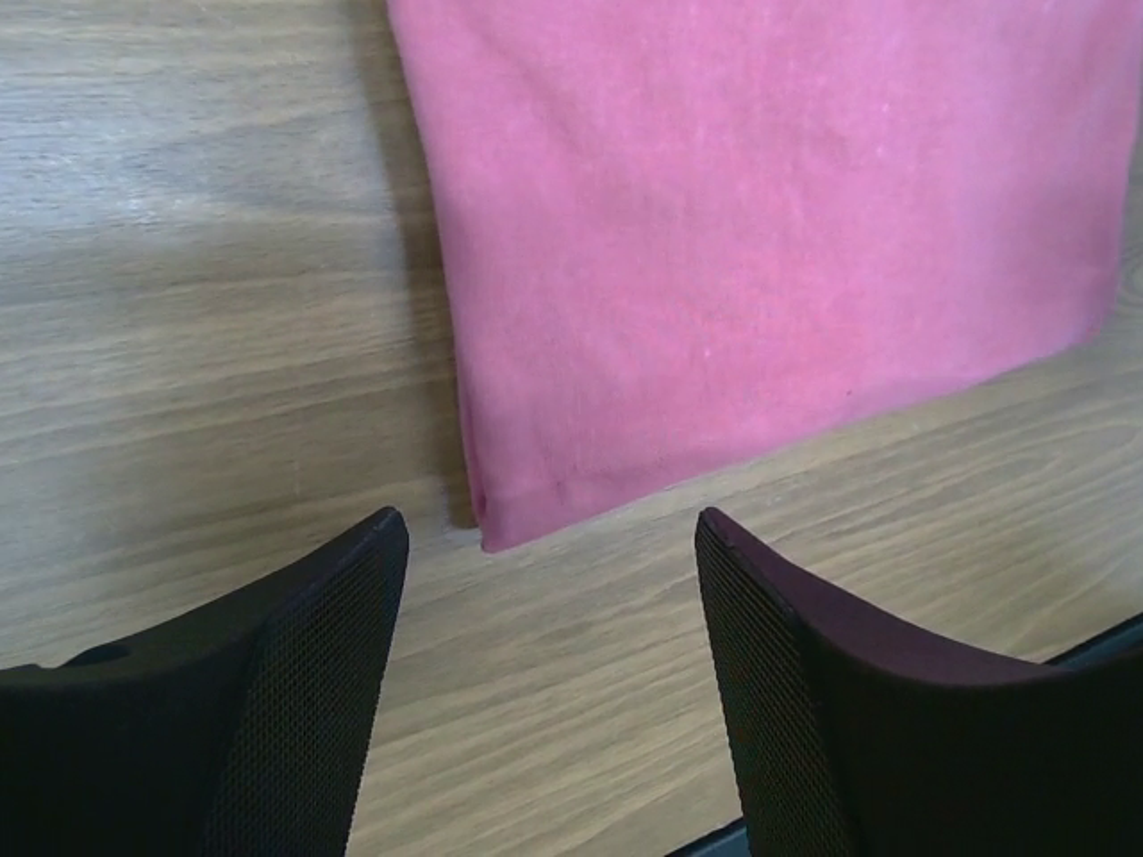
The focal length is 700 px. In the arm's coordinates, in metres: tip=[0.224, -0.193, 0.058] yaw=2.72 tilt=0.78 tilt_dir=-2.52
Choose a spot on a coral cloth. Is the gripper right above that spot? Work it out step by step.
Coral cloth: pixel (743, 227)
Spot straight below the gripper: (489, 481)
Gap right in the picture ≈ 0.084 m
Gap up in the picture ≈ 0.066 m
Picture right, in the arm's axes = (cos(yaw), sin(yaw)) = (cos(2.72), sin(2.72)) = (-0.912, 0.409)
Picture up, in the arm's axes = (-sin(yaw), cos(yaw)) = (-0.409, -0.912)
Move = gap right × picture right + gap up × picture up = 0.084 × (-0.912, 0.409) + 0.066 × (-0.409, -0.912) = (-0.104, -0.026) m
Target = tip + move = (0.224, -0.193) + (-0.104, -0.026) = (0.120, -0.219) m
Length of the move = √((-0.104)² + (-0.026)²) = 0.107 m
Lined up (within 0.02 m)? 0.107 ≥ 0.02, so no
